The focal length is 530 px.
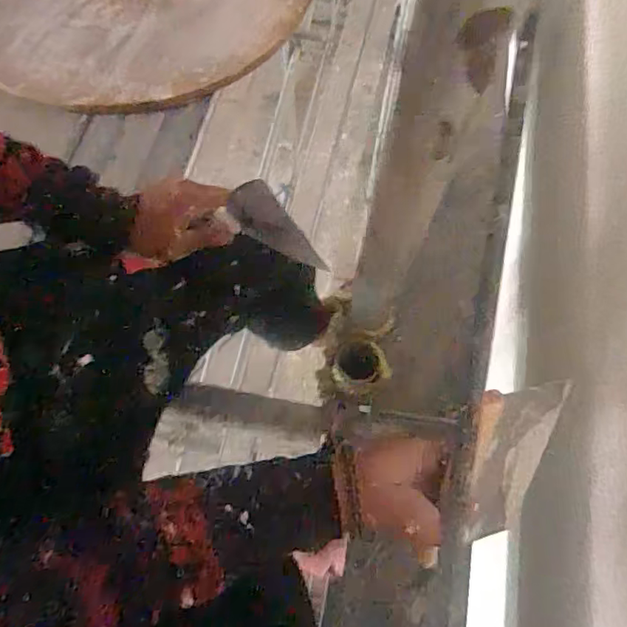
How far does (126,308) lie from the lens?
21.71 inches

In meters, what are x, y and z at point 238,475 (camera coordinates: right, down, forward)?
(-0.063, 0.135, 0.482)

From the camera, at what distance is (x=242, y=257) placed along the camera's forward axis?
1.931 feet

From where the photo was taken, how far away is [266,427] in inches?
25.93

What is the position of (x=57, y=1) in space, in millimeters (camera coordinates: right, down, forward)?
(-401, -489, 798)

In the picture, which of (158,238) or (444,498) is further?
(158,238)

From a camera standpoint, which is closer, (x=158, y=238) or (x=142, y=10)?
(x=158, y=238)

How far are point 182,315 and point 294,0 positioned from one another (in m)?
0.56

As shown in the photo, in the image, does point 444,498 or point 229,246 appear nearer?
point 444,498

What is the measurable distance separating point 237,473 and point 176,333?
16.6cm

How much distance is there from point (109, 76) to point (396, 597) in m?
0.79

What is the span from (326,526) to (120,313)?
281 millimetres

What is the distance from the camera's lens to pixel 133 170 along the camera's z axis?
2.493 feet

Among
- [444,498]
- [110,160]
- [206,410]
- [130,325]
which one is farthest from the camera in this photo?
[110,160]

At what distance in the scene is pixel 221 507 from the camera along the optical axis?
0.46m

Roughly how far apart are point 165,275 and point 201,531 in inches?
9.79

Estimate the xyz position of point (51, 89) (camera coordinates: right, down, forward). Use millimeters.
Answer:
(-385, -329, 766)

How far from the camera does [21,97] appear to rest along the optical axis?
0.77m

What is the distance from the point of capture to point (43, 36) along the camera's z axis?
30.53 inches

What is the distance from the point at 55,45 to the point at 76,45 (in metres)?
0.03

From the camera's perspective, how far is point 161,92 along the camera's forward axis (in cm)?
74.3

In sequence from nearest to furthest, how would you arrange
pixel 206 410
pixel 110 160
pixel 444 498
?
pixel 444 498, pixel 206 410, pixel 110 160

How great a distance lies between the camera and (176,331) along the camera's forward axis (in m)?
0.57
